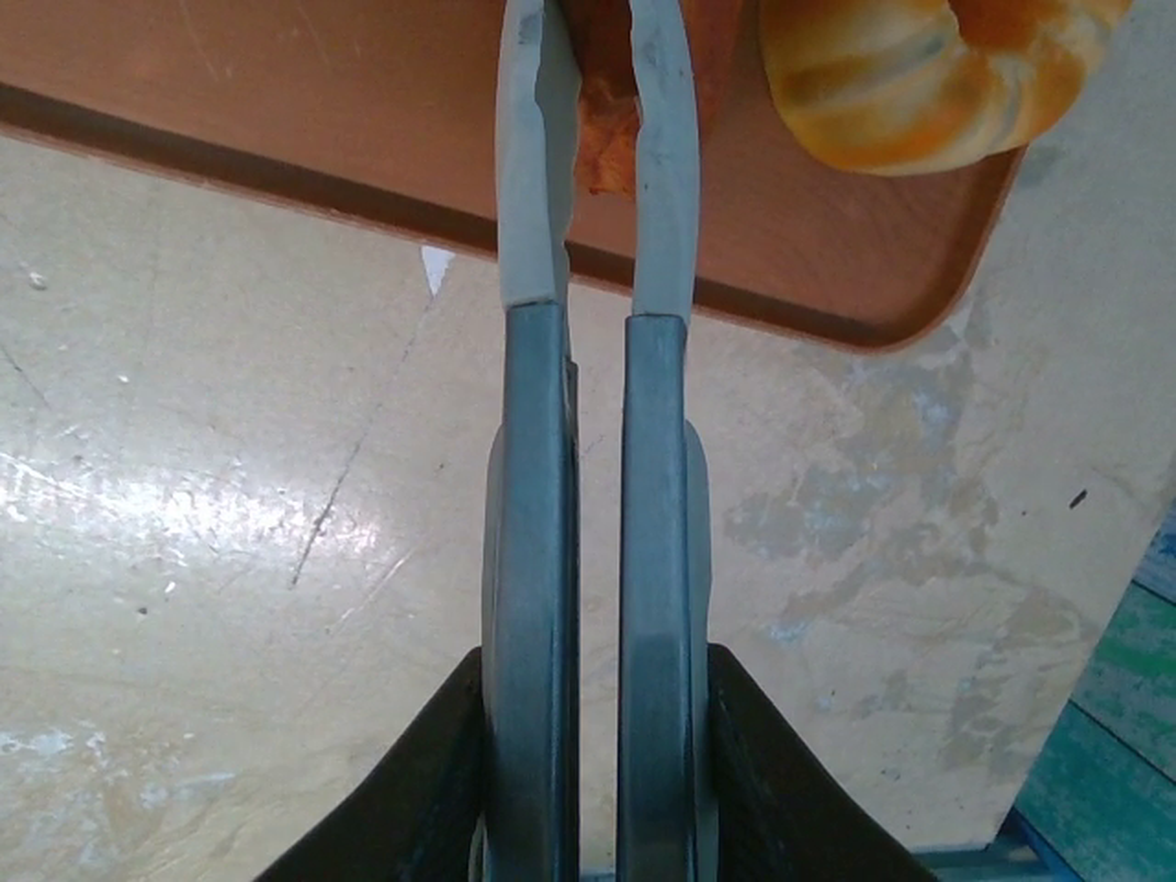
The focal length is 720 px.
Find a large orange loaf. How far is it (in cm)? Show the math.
Position in the image: (888, 87)
Endpoints: (770, 87), (1081, 87)
Size in the image = 1081 − 770 = 311 px
Actual size ≈ 7.8 cm
Distance = focal length × actual size / size in the image = 720 × 7.8 / 311 = 18.1 cm
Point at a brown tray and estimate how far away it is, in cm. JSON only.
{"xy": [350, 109], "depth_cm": 18.0}
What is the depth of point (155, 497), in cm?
20.3
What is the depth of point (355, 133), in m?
0.183
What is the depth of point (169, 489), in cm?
20.3
